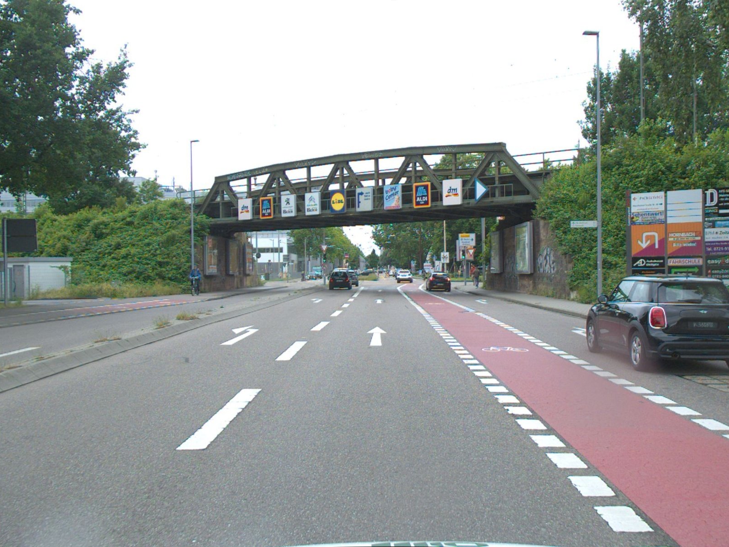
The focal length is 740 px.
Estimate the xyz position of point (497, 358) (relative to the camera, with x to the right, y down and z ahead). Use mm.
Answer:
(2284, 1381, 12517)

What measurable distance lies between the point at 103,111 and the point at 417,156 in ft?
67.3

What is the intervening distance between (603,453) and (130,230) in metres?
55.1

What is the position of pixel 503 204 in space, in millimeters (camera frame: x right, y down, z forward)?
(8226, -3877, 43298)

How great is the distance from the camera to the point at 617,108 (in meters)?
52.7

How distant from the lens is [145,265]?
51362 mm

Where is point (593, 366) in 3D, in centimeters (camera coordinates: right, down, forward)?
(361, 139, 1144)

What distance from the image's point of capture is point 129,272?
166 ft

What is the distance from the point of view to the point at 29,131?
29399mm

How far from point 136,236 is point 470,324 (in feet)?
137

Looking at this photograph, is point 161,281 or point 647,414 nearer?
point 647,414

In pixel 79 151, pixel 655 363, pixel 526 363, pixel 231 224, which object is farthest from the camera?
pixel 231 224

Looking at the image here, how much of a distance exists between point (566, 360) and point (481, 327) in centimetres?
661

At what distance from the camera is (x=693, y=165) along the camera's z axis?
3431 centimetres

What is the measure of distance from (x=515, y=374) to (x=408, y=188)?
122 ft

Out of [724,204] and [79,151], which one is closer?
[724,204]

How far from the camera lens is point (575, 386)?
377 inches

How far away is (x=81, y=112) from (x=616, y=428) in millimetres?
28989

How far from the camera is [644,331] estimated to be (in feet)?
35.5

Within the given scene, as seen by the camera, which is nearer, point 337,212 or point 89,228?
point 337,212

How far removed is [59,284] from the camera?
49.5 metres

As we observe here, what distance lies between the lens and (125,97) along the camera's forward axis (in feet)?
104

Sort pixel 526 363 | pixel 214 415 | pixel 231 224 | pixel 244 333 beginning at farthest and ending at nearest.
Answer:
1. pixel 231 224
2. pixel 244 333
3. pixel 526 363
4. pixel 214 415
